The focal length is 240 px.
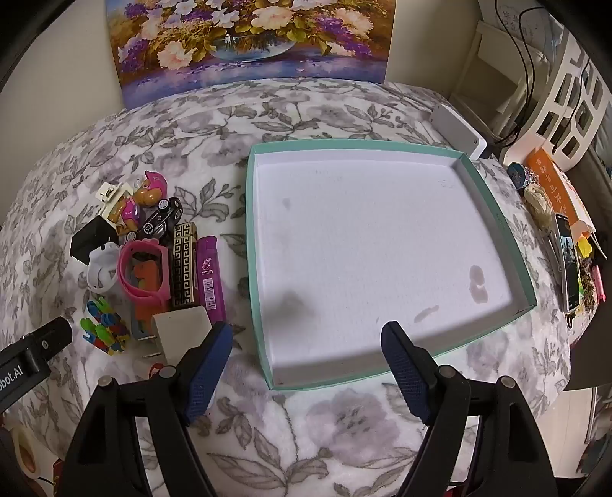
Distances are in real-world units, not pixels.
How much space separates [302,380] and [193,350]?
0.10 metres

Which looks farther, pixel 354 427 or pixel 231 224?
pixel 231 224

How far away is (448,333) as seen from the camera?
0.18 m

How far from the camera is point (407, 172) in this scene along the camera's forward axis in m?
0.26

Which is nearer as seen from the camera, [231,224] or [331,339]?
[331,339]

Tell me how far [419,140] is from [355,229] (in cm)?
22.0

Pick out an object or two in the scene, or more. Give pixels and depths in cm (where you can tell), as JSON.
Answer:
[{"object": "tray", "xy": [252, 237], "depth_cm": 18.3}, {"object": "painting", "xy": [249, 41]}]

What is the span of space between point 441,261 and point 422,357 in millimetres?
166

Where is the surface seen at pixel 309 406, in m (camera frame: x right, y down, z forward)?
(0.003, 0.109, 0.154)

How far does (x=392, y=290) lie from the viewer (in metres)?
0.19

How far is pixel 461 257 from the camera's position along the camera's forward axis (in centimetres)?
21.2

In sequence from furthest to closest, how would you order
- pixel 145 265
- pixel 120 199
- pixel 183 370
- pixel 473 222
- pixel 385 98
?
pixel 385 98 > pixel 473 222 > pixel 120 199 > pixel 145 265 > pixel 183 370

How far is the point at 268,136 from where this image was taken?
26.7 centimetres

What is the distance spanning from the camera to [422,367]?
7.2 cm

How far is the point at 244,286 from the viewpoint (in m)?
0.19

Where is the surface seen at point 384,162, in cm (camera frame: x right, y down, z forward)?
(9.9, -12.6, 26.2)

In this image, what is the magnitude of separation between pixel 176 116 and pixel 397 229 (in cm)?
39.1

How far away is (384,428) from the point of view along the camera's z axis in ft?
0.48
